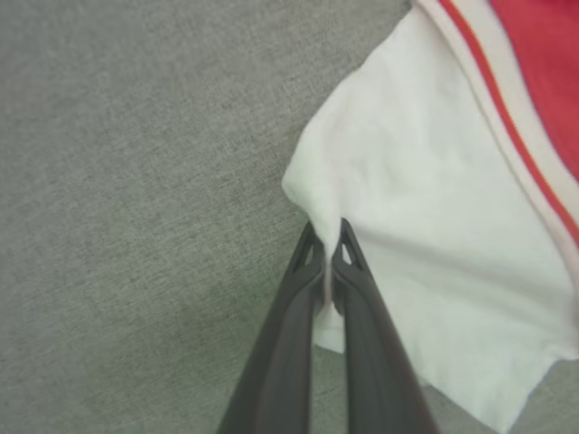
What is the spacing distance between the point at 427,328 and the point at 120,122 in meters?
0.143

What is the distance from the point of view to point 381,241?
0.107m

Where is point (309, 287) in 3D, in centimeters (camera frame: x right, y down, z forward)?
(0.5, 1.8, 7.6)

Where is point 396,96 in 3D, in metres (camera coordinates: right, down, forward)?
(0.039, -0.044, 0.104)

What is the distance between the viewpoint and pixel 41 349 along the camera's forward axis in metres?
0.129

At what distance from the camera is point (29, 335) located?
0.424 feet

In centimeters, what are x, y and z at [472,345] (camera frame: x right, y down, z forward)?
(7.2, 5.1, 11.0)

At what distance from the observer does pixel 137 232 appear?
119 mm

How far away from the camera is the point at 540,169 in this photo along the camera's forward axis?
9.9 cm

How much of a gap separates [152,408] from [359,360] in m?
0.107

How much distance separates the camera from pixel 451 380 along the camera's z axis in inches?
4.40

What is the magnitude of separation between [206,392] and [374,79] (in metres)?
0.138

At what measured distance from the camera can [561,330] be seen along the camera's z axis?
4.13 inches

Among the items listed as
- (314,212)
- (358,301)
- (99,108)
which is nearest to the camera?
(358,301)

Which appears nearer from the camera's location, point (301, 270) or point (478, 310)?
point (301, 270)

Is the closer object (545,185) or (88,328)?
(545,185)

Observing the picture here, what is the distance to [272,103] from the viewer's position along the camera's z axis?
109mm

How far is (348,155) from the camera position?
10.6 cm

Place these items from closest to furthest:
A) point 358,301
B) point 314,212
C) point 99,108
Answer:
point 358,301
point 314,212
point 99,108

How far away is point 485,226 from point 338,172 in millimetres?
58

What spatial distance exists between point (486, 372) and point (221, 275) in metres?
0.111

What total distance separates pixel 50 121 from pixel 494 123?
0.559ft

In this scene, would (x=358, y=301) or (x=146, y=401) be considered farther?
(x=146, y=401)
